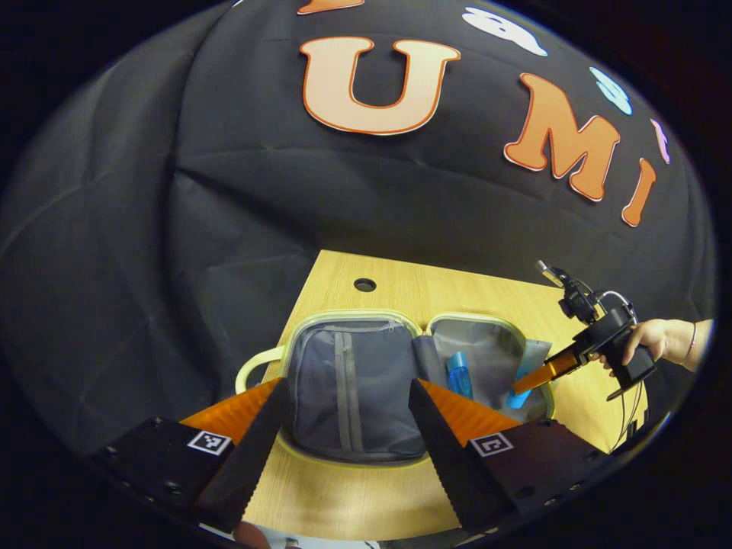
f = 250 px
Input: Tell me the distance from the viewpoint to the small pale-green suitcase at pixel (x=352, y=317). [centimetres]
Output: 44
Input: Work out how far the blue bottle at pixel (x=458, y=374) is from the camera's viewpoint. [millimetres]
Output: 378
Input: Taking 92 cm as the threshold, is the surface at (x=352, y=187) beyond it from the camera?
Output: no
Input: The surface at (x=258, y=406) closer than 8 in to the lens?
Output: yes
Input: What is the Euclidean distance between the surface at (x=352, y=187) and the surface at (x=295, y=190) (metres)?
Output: 0.13
